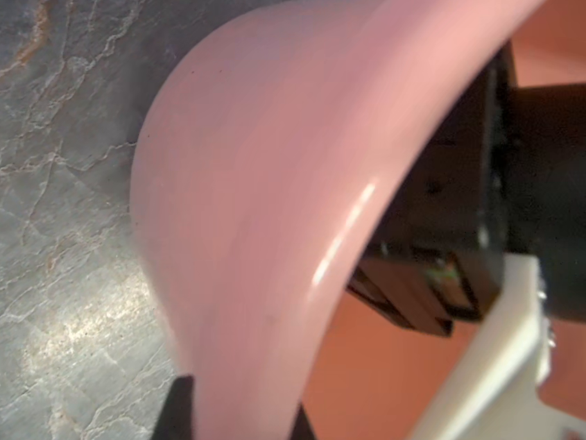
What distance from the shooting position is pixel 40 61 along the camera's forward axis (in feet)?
0.695

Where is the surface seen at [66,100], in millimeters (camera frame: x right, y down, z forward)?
(-118, -57, 222)

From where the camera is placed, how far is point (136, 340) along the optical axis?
0.270 m

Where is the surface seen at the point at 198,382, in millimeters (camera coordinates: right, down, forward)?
(-14, 21, 69)

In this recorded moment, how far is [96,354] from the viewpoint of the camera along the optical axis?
26.1 cm

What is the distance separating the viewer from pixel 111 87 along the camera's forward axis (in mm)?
230

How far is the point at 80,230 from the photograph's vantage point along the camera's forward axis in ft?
0.791

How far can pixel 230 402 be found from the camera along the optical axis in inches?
2.53

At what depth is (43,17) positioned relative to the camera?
0.679 feet

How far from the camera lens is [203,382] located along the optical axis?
6.7 cm

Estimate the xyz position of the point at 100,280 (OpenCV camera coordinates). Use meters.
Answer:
(-0.107, 0.030, 0.252)

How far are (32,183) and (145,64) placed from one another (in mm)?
83

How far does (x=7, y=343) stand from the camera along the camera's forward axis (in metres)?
0.238
